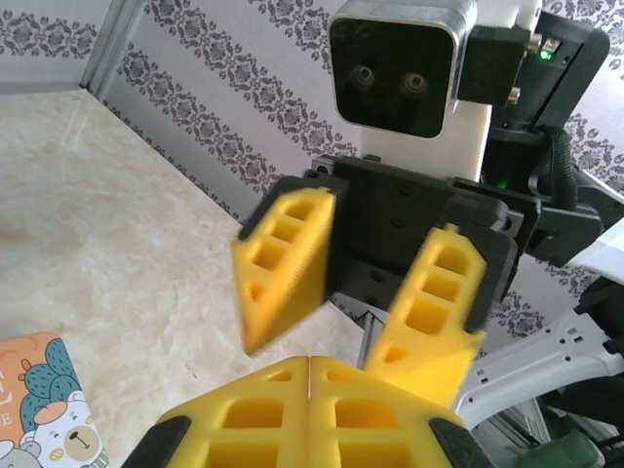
From where the picture was taken, the point at (99, 191) is about 56.1 centimetres away.
From where the picture was taken, the point at (28, 373) is about 28.6 centimetres away.
From where the picture was taken, the point at (446, 400) is about 11.3 centimetres away.
From where the picture was taken, the point at (260, 166) is about 75.5 centimetres away.
From where the picture was taken, the point at (162, 203) is about 63.4 centimetres away.
From where the picture was taken, the point at (45, 406) is about 27.9 centimetres away.
The point at (480, 17) sits 11.4 centimetres from the camera.
